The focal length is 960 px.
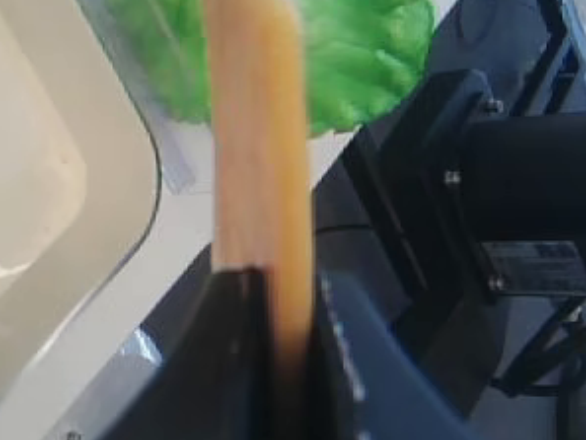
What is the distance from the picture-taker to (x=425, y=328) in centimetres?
51.8

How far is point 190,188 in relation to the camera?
1.162 feet

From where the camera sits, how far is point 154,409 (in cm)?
8.8

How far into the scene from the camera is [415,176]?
49.4 centimetres

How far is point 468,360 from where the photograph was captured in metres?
0.532

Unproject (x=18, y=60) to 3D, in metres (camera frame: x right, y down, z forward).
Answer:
(-0.086, -0.050, 0.297)

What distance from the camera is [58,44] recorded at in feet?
0.966

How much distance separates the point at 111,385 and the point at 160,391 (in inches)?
10.02

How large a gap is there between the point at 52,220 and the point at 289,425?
0.736 ft

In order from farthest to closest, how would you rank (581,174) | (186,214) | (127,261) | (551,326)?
(551,326) > (581,174) > (186,214) > (127,261)

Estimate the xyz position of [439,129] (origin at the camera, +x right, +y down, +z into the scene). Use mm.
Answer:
(76, -47, 501)

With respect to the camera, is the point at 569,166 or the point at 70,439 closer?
the point at 70,439

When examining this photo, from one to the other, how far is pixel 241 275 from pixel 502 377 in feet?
1.517

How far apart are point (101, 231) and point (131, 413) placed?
229 millimetres

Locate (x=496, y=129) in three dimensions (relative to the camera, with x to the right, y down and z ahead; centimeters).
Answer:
(10.7, -4.8, 50.8)

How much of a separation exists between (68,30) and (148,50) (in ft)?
0.129

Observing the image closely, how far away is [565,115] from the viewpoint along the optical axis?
0.496 meters

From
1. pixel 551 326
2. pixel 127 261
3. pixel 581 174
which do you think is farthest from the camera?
pixel 551 326

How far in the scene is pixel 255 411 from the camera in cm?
9.9

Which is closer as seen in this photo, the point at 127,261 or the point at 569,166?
the point at 127,261

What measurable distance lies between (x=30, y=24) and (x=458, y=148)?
10.75 inches

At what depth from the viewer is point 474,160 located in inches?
19.74

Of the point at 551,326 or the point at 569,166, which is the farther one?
the point at 551,326
